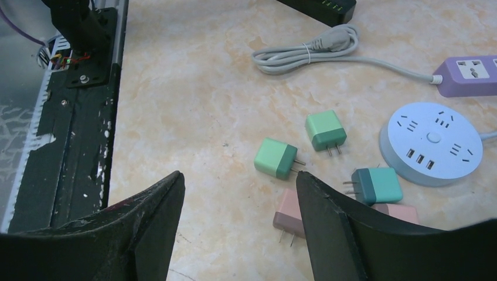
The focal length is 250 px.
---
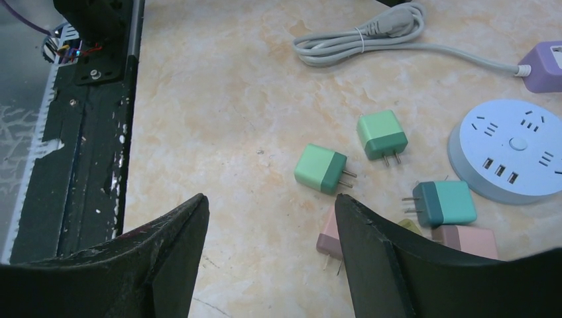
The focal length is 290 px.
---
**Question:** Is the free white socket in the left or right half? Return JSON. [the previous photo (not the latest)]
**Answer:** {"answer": "right"}

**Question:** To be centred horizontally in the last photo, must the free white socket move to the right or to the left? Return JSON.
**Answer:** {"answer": "left"}

